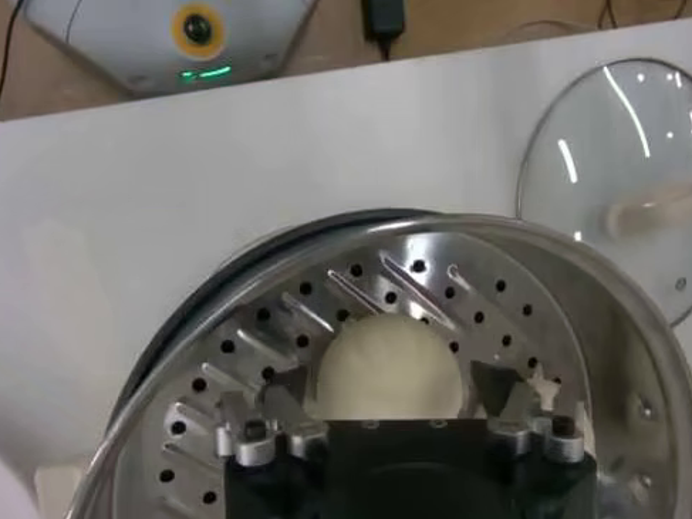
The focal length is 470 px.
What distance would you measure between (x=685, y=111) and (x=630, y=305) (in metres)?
0.40

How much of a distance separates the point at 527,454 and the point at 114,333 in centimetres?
31.3

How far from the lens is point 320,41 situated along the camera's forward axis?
1066 mm

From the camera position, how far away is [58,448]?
35.6cm

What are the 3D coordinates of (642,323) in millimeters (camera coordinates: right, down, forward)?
(142, 30, 214)

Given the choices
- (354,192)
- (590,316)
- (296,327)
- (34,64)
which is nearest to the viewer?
(296,327)

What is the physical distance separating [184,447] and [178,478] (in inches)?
0.65

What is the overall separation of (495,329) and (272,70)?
0.78 metres

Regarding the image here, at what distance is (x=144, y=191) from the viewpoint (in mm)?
354

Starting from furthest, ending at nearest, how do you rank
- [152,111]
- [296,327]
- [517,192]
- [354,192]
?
[517,192] > [354,192] > [152,111] > [296,327]

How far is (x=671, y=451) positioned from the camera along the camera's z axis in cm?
23.5

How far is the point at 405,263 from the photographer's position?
0.828 feet

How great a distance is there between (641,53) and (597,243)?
0.646 feet

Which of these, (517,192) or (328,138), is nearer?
(328,138)

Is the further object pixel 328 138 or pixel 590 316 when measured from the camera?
pixel 328 138

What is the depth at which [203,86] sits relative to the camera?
867 millimetres

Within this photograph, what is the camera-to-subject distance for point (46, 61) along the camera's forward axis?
3.300 ft

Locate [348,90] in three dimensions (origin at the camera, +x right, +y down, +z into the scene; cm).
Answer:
(0.3, -13.8, 38.6)

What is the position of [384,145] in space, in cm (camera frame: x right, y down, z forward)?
(3.3, -9.6, 39.8)

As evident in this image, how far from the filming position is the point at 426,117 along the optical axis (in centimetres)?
40.6

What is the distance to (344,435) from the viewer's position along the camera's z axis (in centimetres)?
15.6

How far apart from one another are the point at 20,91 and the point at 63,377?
90.5cm

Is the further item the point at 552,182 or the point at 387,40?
the point at 387,40
